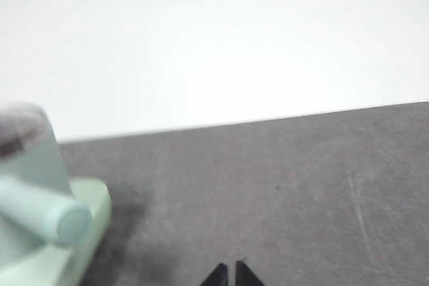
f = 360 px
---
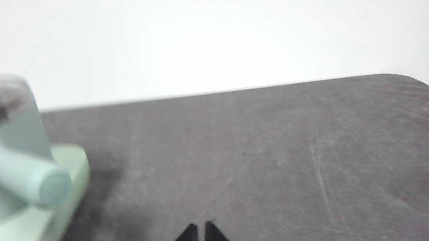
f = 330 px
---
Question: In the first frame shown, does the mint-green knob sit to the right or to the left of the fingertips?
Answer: Left.

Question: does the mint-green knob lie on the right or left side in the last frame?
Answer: Left.

